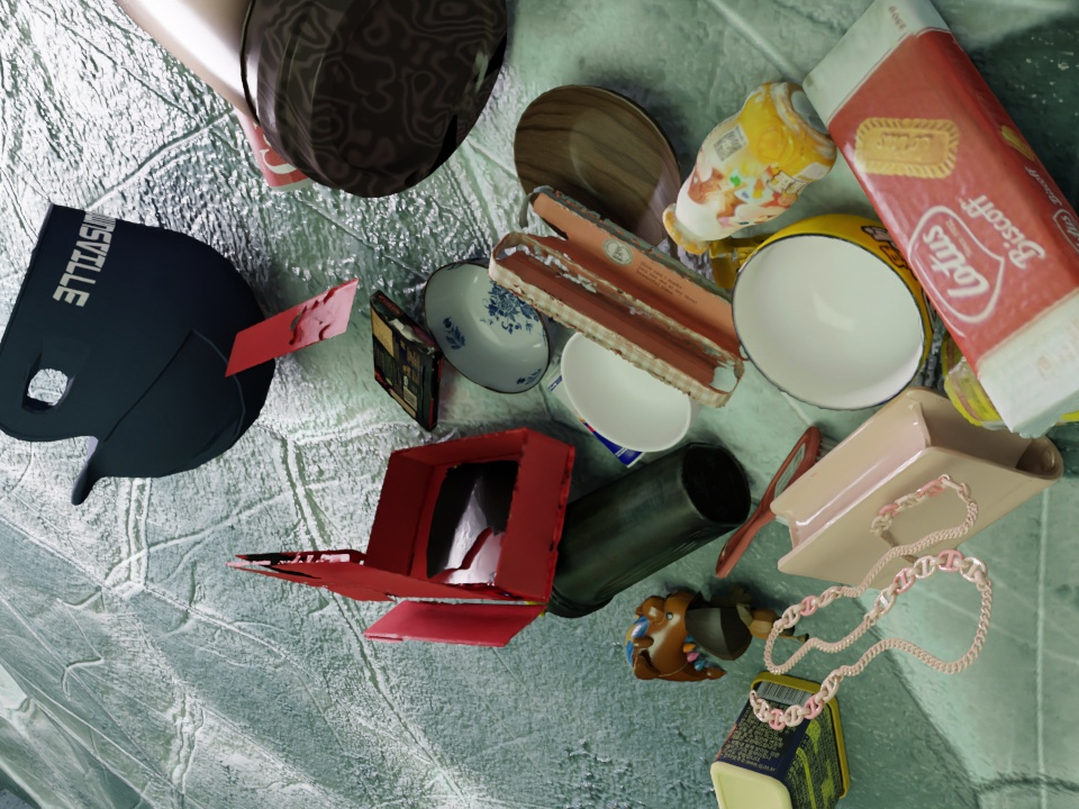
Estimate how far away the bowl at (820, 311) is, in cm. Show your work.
Edge pixels: (732, 316), (930, 317)
Actual size ~ 11.7 cm
Size in the image = sqrt((930 - 732)**2 + (317 - 316)**2) = 198 px
Focal length ~ 1030 px
Depth = focal length * actual size / size in the image = 1030 * 11.7 / 198 = 60.9 cm
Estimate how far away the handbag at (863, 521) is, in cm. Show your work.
Edge pixels: (932, 393), (778, 730)
Actual size ~ 22.5 cm
Size in the image = sqrt((932 - 778)**2 + (730 - 393)**2) = 371 px
Depth = focal length * actual size / size in the image = 1030 * 22.5 / 371 = 62.5 cm
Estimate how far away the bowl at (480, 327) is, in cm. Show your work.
Edge pixels: (430, 276), (540, 381)
Actual size ~ 11.5 cm
Size in the image = sqrt((540 - 430)**2 + (381 - 276)**2) = 152 px
Depth = focal length * actual size / size in the image = 1030 * 11.5 / 152 = 77.9 cm
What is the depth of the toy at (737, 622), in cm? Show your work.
Edge pixels: (694, 594), (750, 642)
Actual size ~ 5.9 cm
Size in the image = sqrt((750 - 694)**2 + (642 - 594)**2) = 74 px
Depth = focal length * actual size / size in the image = 1030 * 5.9 / 74 = 82.1 cm
